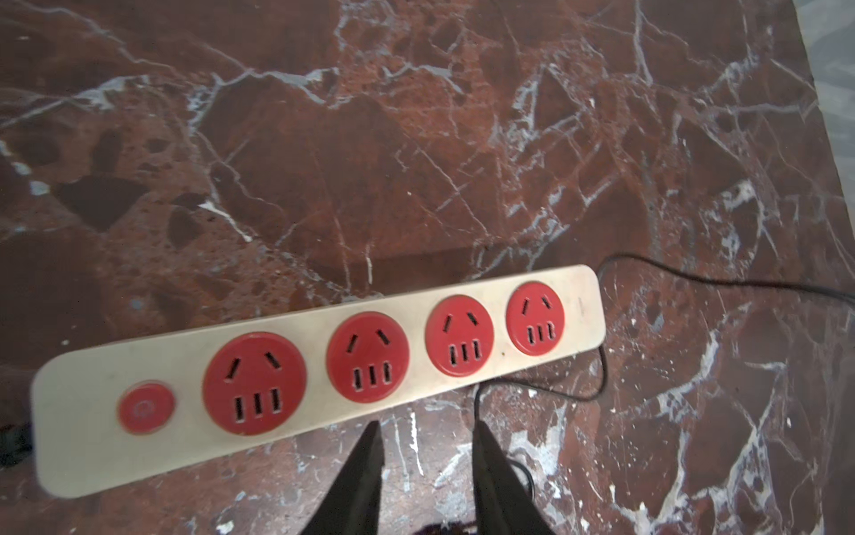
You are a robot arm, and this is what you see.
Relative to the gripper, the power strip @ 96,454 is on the left.
